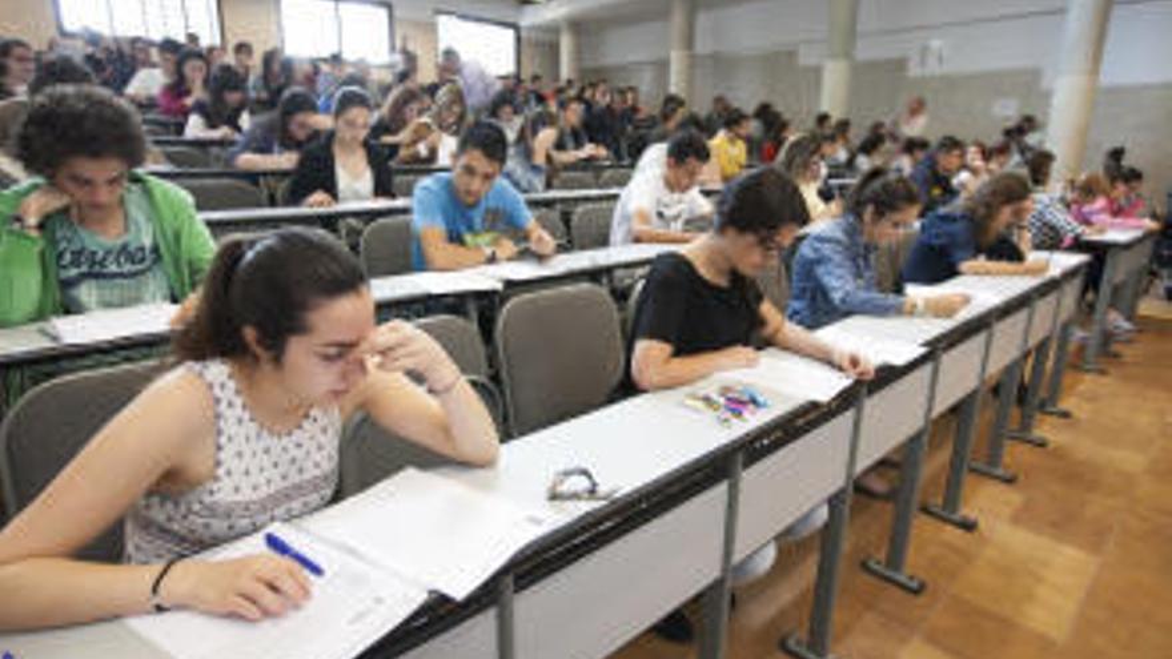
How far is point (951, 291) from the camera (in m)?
2.350
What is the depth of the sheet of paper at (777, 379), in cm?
159.3
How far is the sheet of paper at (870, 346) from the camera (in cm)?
181.5
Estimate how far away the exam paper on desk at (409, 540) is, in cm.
94.2
